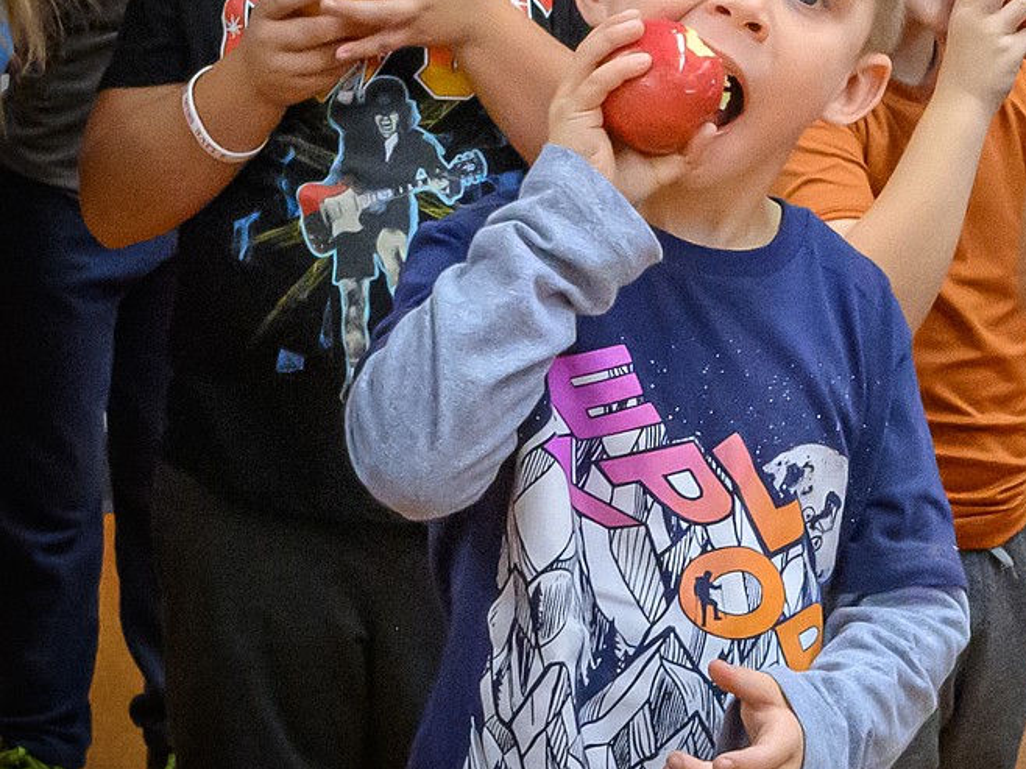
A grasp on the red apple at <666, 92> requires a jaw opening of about seven centimetres.
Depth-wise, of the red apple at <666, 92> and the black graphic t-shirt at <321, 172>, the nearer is the red apple.
